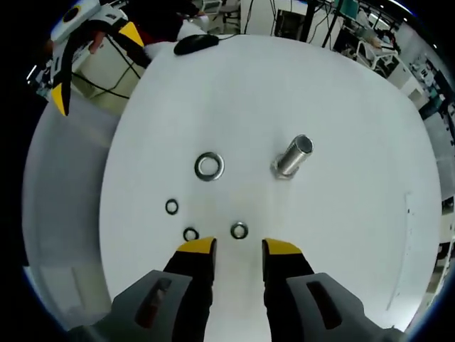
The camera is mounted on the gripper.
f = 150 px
If a cloth is pulled across the picture starting from the right edge, which gets covered first: the bolt at (293, 157) or the large washer at (197, 167)?
Answer:
the bolt
In the horizontal range covered by the bolt at (293, 157) and the large washer at (197, 167), is the bolt at (293, 157) at the right or left end?
Answer:
right
